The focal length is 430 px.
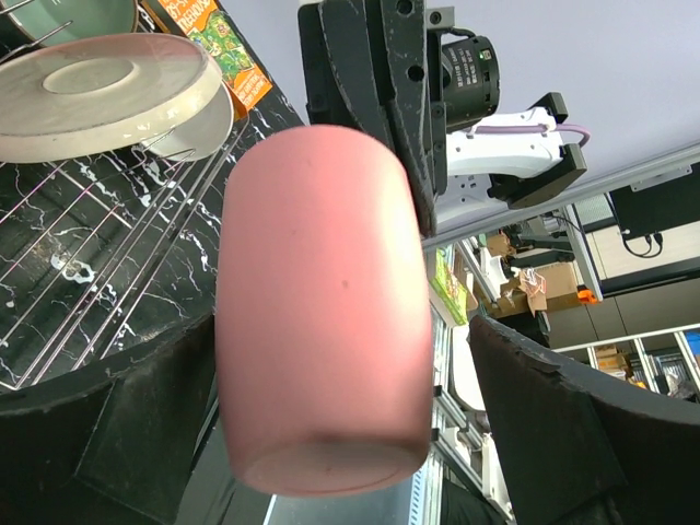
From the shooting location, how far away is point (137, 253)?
47.6 cm

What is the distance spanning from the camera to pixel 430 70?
22.6 centimetres

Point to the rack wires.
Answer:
(88, 273)

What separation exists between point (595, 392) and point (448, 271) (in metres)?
1.24

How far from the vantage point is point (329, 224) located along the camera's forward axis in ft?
0.39

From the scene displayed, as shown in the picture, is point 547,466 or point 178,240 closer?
point 547,466

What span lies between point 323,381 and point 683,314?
175.63 inches

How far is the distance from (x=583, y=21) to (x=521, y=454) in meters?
0.82

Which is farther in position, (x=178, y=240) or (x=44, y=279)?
(x=178, y=240)

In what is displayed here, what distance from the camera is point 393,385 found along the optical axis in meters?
0.10

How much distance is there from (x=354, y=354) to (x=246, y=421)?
3.1cm

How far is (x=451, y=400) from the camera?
3.386 ft

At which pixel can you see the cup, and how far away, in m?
(322,296), 0.107 m

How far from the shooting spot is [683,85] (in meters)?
0.75

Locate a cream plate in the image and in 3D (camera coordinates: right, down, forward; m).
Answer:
[104, 88], at (-0.195, -0.141, 0.333)

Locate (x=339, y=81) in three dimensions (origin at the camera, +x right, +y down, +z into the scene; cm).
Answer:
(-0.5, -8.4, 19.3)

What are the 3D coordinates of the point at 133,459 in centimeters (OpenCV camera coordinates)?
(-4.6, 4.1, 8.9)

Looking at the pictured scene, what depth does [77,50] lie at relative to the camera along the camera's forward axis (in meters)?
0.39

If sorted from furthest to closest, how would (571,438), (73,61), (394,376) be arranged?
(73,61) → (394,376) → (571,438)

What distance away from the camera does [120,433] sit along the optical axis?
0.08 meters
